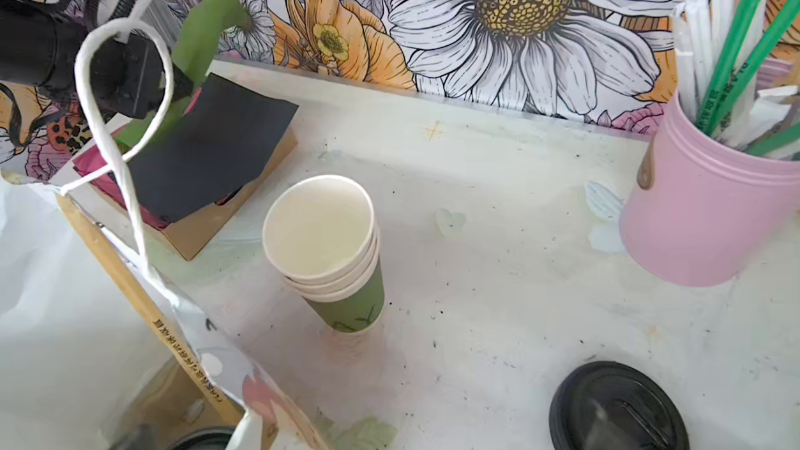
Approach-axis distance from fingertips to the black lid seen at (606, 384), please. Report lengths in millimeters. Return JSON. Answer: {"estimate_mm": 167}
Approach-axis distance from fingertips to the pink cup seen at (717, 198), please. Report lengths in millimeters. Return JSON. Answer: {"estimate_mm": 214}
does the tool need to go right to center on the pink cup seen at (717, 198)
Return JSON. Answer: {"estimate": true}
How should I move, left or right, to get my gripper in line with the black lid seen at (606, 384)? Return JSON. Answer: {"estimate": "right"}
